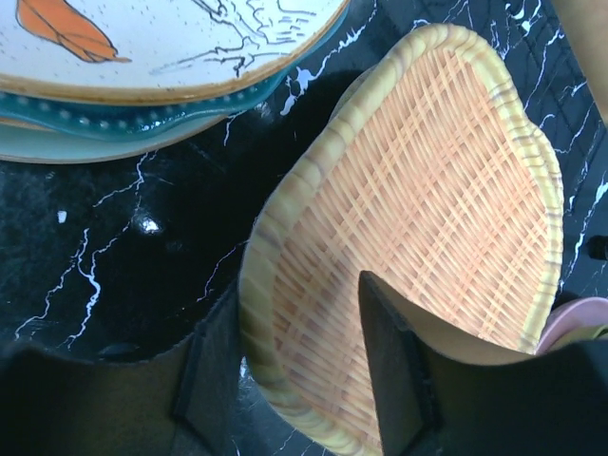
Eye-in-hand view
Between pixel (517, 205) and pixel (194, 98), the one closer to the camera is pixel (194, 98).
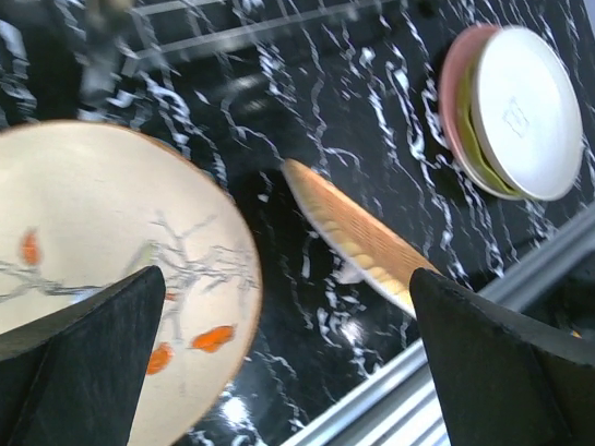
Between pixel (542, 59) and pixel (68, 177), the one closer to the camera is pixel (68, 177).
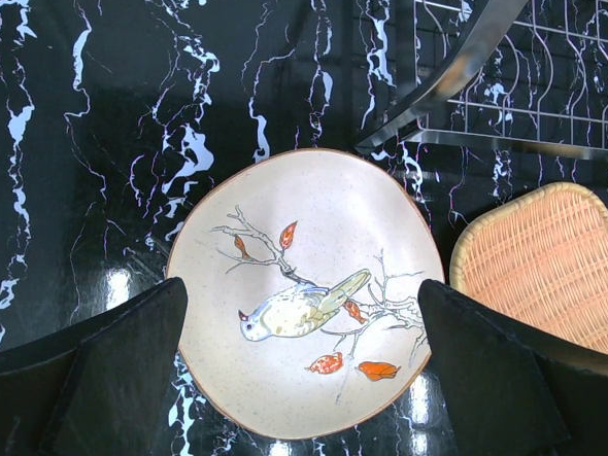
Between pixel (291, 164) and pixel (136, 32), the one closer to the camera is pixel (291, 164).
